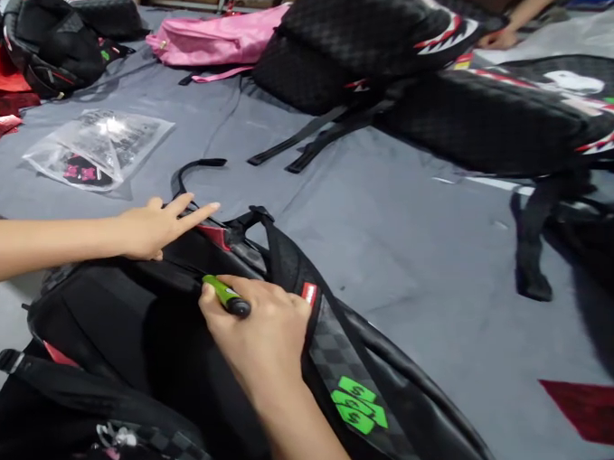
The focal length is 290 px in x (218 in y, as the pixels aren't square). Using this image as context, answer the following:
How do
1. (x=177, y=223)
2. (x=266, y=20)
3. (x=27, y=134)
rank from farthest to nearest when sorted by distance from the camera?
1. (x=266, y=20)
2. (x=27, y=134)
3. (x=177, y=223)

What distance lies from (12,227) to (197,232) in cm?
23.3

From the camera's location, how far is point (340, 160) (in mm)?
793

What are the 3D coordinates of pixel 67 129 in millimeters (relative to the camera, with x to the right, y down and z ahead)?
(-412, -266, 427)

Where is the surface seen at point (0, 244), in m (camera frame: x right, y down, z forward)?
(-0.197, 0.023, 0.140)

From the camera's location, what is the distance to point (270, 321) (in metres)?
0.293

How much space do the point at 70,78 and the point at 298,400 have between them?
960 mm

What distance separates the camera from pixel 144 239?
270mm

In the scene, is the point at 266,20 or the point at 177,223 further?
the point at 266,20

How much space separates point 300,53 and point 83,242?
2.714ft

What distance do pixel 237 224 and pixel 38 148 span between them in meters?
0.423

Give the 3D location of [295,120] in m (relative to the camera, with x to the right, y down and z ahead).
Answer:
(-0.006, -0.379, 0.857)

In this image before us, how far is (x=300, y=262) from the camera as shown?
404mm

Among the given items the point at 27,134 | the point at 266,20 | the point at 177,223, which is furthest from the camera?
the point at 266,20

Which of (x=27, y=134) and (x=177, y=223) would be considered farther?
(x=27, y=134)

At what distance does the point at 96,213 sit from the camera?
1.427 ft

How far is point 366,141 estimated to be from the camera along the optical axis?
882 millimetres

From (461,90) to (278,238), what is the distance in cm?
65.0

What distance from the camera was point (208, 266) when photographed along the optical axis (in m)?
0.383

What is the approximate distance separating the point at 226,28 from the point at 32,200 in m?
1.024

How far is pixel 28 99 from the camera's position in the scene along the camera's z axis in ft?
1.772

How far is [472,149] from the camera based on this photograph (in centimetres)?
90.2
